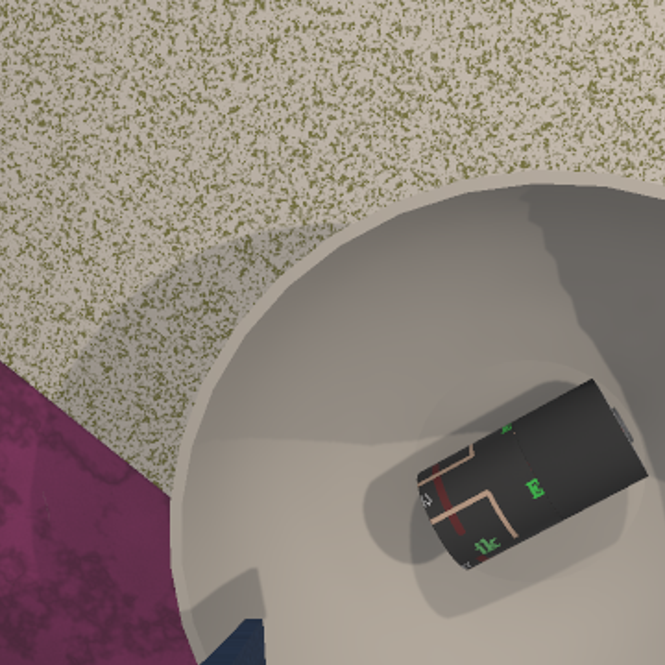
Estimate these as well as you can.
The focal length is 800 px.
pointing at the bowl near (479, 346): required horizontal and vertical move
1) right: 0cm; up: 3cm
2) right: 0cm; down: 3cm
Answer:
1
How far does the arm still need to advance before the fingertips are even with the bowl near (479, 346)?
1) 8cm
2) 13cm
Answer:
2
The battery near (529, 475) sideways from the fingers: how far?
Answer:
Right: 2cm.
Give the along-axis distance from the fingertip plane to the battery near (529, 475).
1) 34cm
2) 10cm
3) 18cm
Answer:
2
